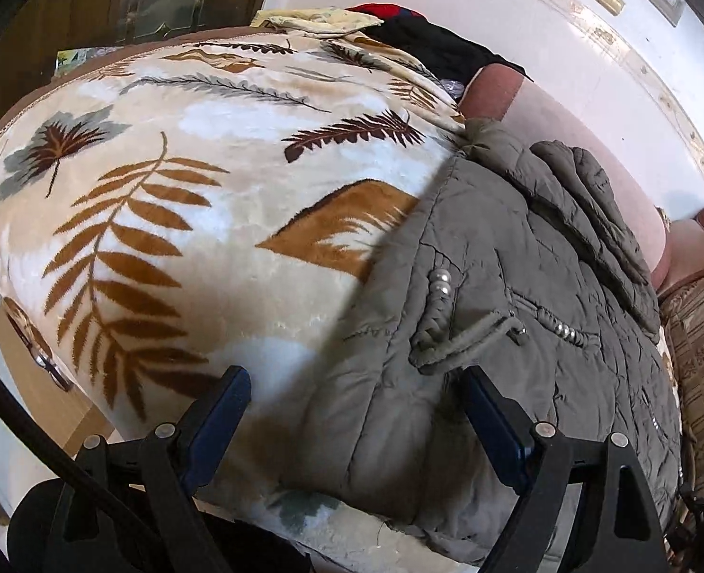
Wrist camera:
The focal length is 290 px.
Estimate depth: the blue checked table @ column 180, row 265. Blue checked table not visible
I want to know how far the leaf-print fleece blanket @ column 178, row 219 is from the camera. Around 0.136 metres
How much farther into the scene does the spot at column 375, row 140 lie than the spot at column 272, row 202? Around 0.093 metres
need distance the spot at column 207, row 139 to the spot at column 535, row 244 Around 0.291 metres
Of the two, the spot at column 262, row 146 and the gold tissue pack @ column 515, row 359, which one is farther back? Not visible
